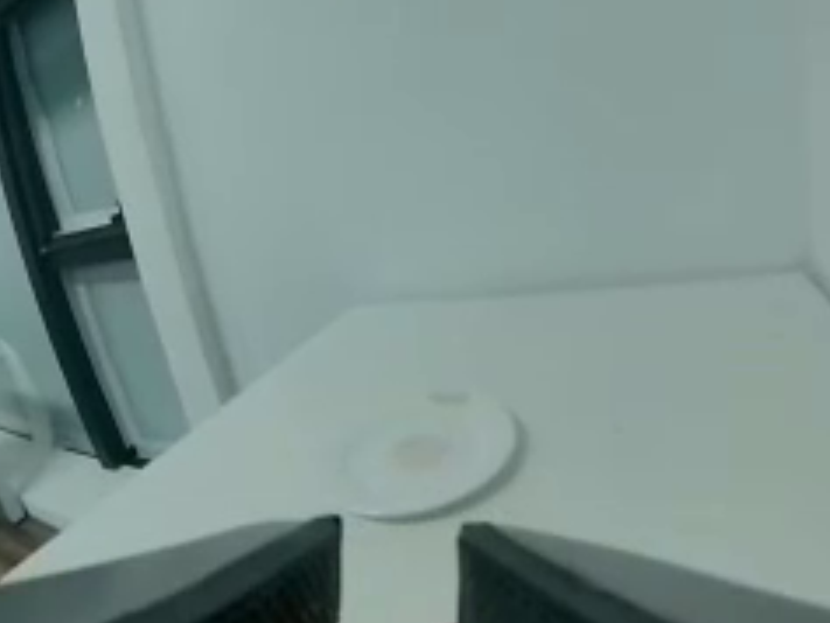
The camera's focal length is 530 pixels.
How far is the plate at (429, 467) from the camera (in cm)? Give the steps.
Real span ≈ 13.9 cm
Edge pixels: (343, 491), (516, 422)
Apparent span = √((516 - 343)² + (491 - 422)²) = 186 px
Depth = focal length · real span / apparent span = 530 · 13.9 / 186 = 39.6 cm
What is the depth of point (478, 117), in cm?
65.8
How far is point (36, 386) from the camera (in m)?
1.962
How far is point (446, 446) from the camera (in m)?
0.389
